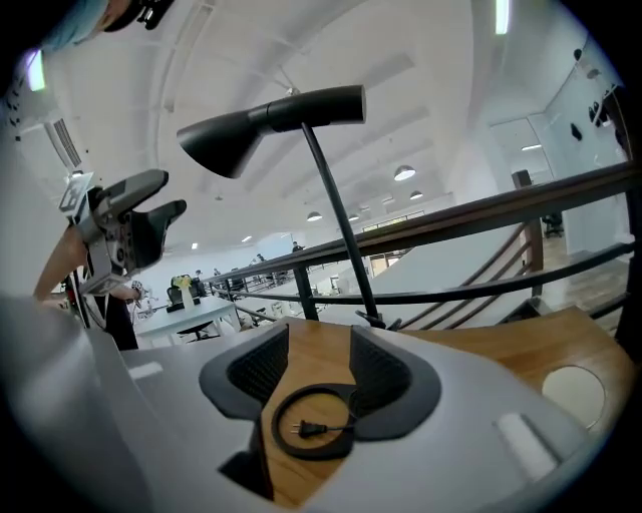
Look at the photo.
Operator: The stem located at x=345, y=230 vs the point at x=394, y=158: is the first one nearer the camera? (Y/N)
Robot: Y
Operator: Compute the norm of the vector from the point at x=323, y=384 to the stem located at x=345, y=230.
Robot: 30.7 cm
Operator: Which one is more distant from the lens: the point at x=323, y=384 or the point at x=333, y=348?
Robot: The point at x=333, y=348
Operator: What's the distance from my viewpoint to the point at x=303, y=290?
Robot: 74.5 cm
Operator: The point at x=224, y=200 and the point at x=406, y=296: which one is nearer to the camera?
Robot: The point at x=406, y=296
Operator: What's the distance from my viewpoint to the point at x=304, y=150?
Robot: 361.0 cm
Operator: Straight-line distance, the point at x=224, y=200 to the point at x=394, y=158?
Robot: 546.7 cm
